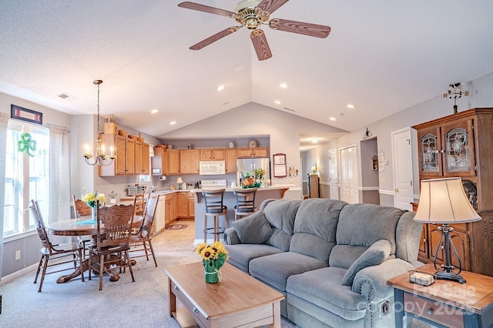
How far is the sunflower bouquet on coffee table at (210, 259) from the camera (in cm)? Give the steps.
Opposite edges: (214, 241), (214, 283)
Actual span ≈ 35.1 cm
Apparent span = 283 − 241 = 42 px
Focal length ≈ 280 px
Depth = focal length × actual span / apparent span = 280 × 35.1 / 42 = 234.0 cm
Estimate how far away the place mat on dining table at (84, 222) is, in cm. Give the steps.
Opposite edges: (71, 223), (96, 222)
Actual span ≈ 34.2 cm
Apparent span = √((96 − 71)² + (223 − 222)²) = 25 px
Depth = focal length × actual span / apparent span = 280 × 34.2 / 25 = 383.0 cm
